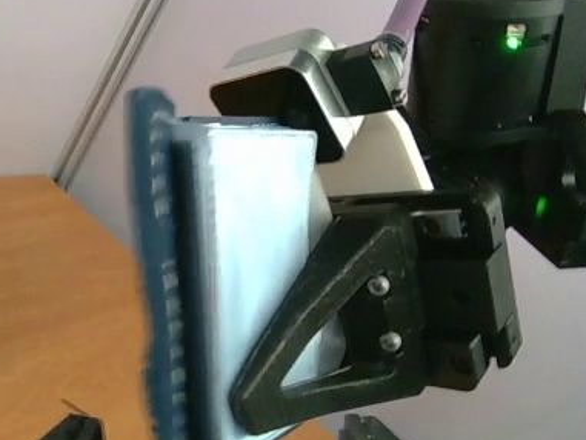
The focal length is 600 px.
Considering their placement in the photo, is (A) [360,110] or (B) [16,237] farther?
(B) [16,237]

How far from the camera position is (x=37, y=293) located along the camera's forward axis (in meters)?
0.685

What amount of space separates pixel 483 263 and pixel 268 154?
3.38 inches

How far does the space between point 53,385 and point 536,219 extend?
48.7cm

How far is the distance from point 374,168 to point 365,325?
5.8cm

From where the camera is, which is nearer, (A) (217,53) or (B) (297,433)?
(B) (297,433)

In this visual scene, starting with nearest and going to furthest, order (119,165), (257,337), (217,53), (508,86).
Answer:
1. (257,337)
2. (508,86)
3. (217,53)
4. (119,165)

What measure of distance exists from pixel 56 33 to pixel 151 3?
0.158m

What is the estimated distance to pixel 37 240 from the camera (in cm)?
77.5

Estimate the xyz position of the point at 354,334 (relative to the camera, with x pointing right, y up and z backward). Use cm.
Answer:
(2.1, -4.0, -21.4)

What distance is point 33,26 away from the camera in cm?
73.4

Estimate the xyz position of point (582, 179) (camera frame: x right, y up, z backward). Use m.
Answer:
(0.123, 0.017, -0.275)

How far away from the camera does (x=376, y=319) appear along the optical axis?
0.681ft

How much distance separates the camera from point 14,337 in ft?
1.977

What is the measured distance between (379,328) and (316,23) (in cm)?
67.4

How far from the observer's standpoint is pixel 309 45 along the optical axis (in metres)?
0.199

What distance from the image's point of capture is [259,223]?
170 mm

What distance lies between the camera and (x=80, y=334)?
0.672 m

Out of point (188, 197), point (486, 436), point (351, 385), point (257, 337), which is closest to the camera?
point (188, 197)

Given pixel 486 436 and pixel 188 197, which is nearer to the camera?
pixel 188 197

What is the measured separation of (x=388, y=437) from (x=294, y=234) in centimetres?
11.4

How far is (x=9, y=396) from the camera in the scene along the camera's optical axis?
539 mm

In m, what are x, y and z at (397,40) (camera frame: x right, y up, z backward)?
(0.034, 0.059, -0.204)
